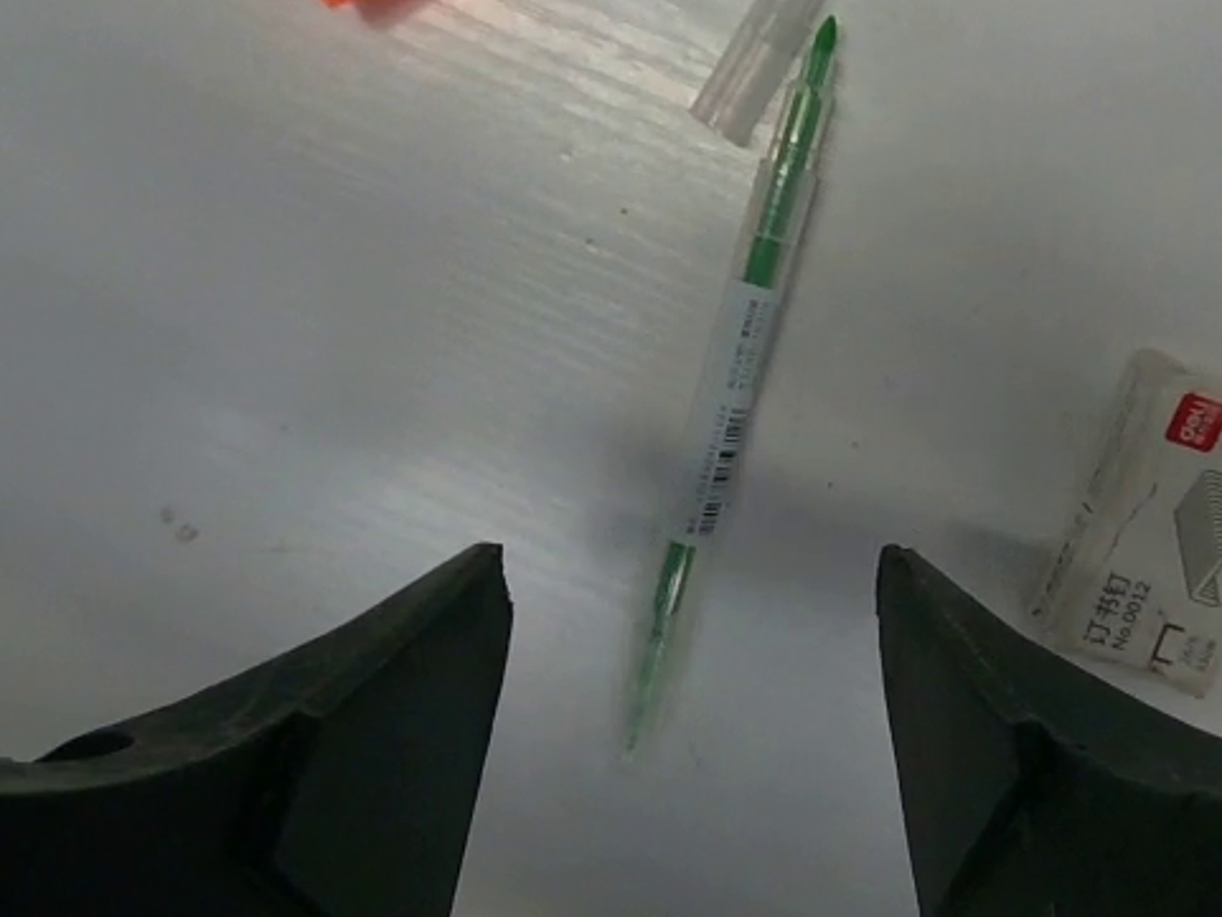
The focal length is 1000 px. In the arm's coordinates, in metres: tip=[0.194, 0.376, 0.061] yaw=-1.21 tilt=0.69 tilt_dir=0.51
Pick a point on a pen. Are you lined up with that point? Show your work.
Pen: at (783, 196)
Where the gripper would land if lowered straight down: (724, 508)
Offset right in the image ≈ 0.010 m
Offset up in the image ≈ 0.056 m
Image right, in the arm's axes = (cos(yaw), sin(yaw)) = (cos(-1.21), sin(-1.21)) = (0.353, -0.936)
Image up, in the arm's axes = (-sin(yaw), cos(yaw)) = (0.936, 0.353)
Move = offset right × image right + offset up × image up = 0.010 × (0.353, -0.936) + 0.056 × (0.936, 0.353) = (0.056, 0.010) m
New position = tip + move = (0.194, 0.376) + (0.056, 0.010) = (0.250, 0.386) m
Distance to move = √(0.056² + 0.010²) = 0.057 m
Lined up (within 0.02 m)? 0.057 ≥ 0.02, so no
